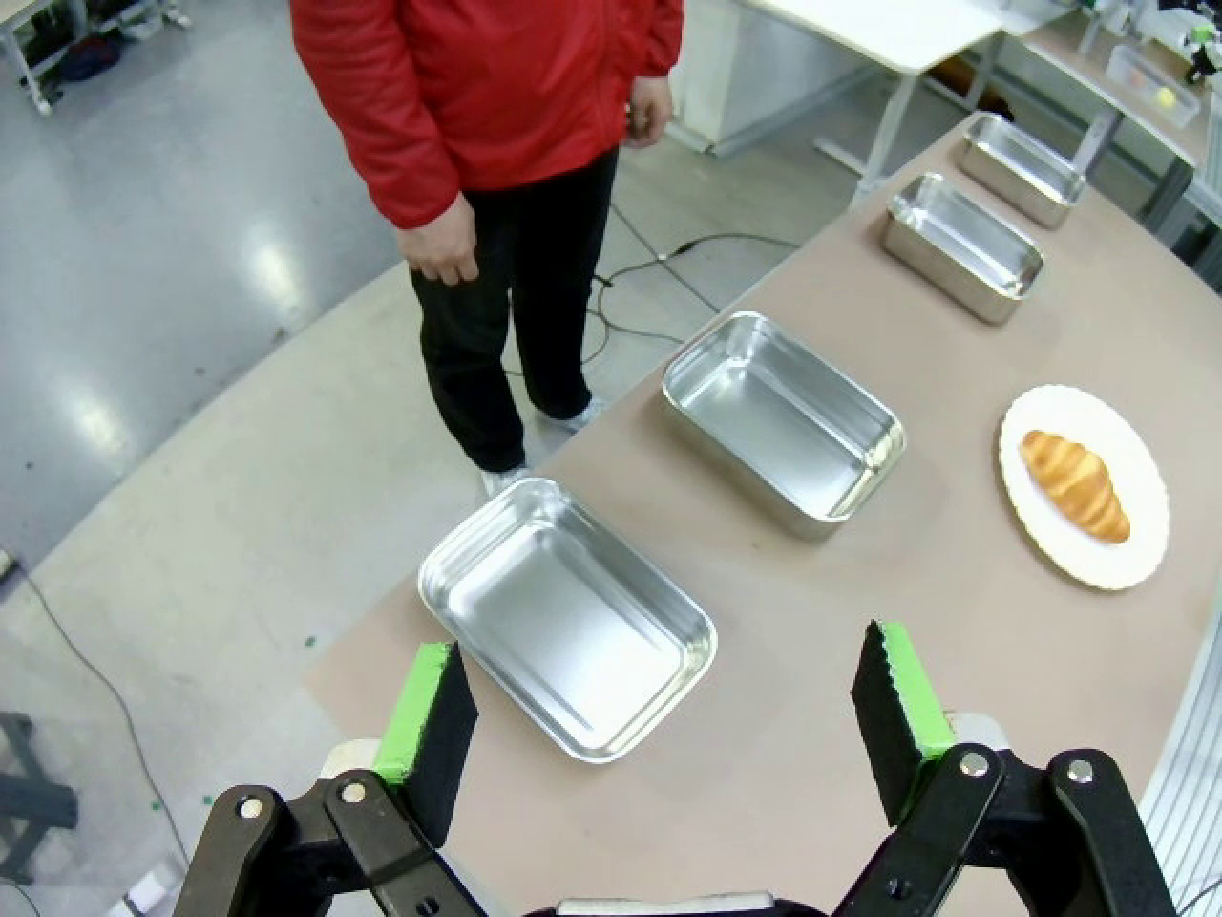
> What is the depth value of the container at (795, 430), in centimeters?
Around 58.4 centimeters.
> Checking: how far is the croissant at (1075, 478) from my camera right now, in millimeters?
Around 532 millimeters.
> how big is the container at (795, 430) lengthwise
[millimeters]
Around 190 millimeters.
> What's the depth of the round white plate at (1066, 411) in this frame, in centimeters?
Around 60.4 centimeters.
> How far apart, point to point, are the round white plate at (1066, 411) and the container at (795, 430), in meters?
Around 0.309 meters.
